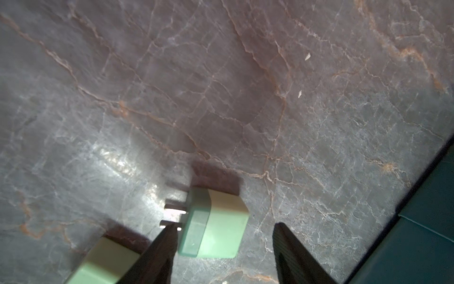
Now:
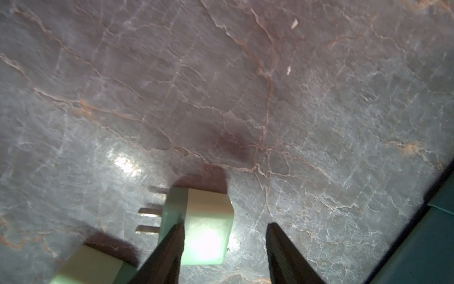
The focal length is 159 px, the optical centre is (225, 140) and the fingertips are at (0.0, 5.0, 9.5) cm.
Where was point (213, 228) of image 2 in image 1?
[231, 226]
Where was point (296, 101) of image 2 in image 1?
[303, 120]
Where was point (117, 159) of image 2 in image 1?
[146, 158]
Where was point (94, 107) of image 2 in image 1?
[131, 109]
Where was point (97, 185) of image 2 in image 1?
[123, 181]
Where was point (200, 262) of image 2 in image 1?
[214, 257]
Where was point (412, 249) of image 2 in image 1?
[385, 252]
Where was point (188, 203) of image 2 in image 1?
[212, 201]
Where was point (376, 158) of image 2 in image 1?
[362, 173]
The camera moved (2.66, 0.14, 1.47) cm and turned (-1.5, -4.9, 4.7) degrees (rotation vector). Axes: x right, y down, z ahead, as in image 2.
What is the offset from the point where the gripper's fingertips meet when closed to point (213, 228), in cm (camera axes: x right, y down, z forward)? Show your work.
In image 1: (231, 226)
Lens distortion: small
Without the rotation = (231, 226) rotated by (1.5, 4.9, -4.7) degrees = (251, 220)
Disparity in x = 251 − 213 = 38 px
Pixels from centre = 251 − 225 = 26 px
Depth = (focal length × move right − pixels from centre × move ahead) / disparity = (159 × 2.66 − 26 × 1.47) / 38 = (422.94 − 38.22) / 38 = 384.72 / 38 = 10.1 cm
Right of the camera ≈ -0.7 cm
Down from the camera ≈ 5.3 cm
From the fingertips = (right, down, depth) − fingertips = (-0.7, 5.3, 10.1) − (0.0, 5.0, 9.5) = (-0.7, 0.3, 0.6) cm
If I closed now, would that point be between the fingertips? yes
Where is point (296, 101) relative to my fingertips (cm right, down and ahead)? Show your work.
In image 1: (303, 120)
Lens distortion: small
Without the rotation = (303, 120) rotated by (1.5, 4.9, -4.7) degrees = (319, 107)
Disparity in x = 319 − 296 = 23 px
Pixels from centre = 319 − 225 = 94 px
Depth = (focal length × move right − pixels from centre × move ahead) / disparity = (159 × 2.66 − 94 × 1.47) / 23 = (422.94 − 138.18) / 23 = 284.76 / 23 = 12.4 cm
Right of the camera ≈ 5.6 cm
Down from the camera ≈ -2.9 cm
From the fingertips = (right, down, depth) − fingertips = (5.6, -2.9, 12.4) − (0.0, 5.0, 9.5) = (5.6, -7.9, 2.9) cm
If I closed now, would that point be between the fingertips? no
